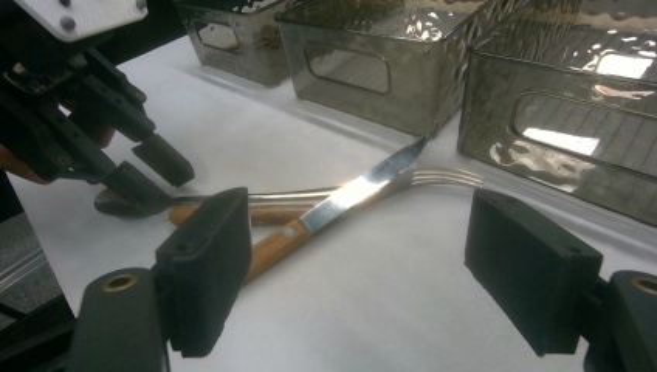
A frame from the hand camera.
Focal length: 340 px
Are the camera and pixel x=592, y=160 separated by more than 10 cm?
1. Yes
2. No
1
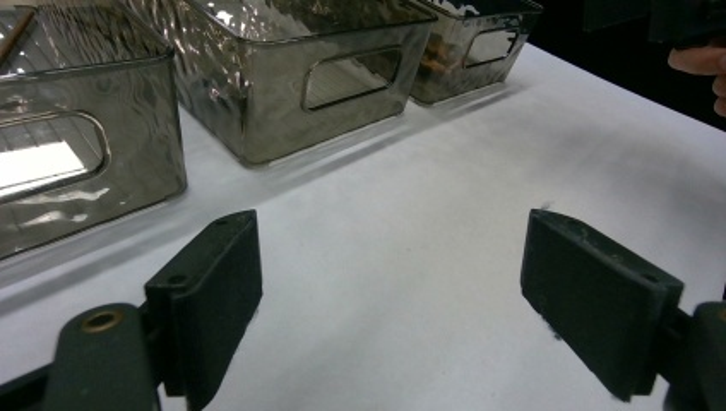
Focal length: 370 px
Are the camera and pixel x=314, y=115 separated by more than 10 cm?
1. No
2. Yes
2
